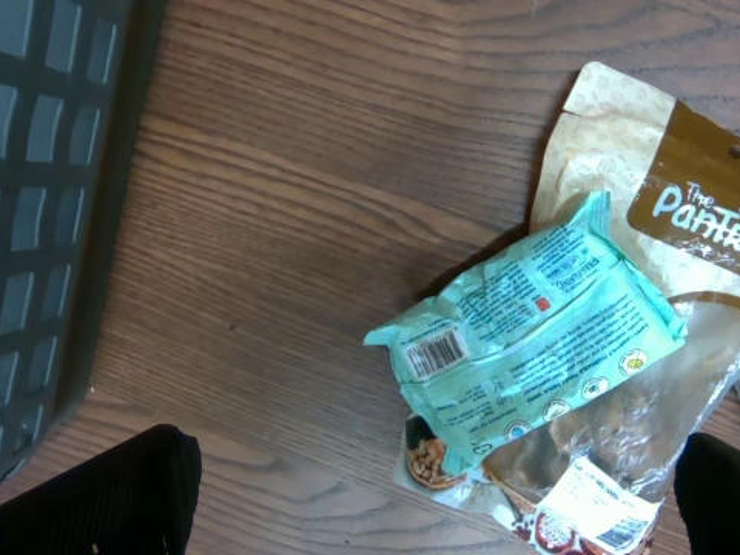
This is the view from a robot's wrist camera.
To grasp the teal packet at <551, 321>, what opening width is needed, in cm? ~7.3 cm
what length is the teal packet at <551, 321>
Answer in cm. ~11.4 cm
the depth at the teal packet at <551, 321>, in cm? ~21.4 cm
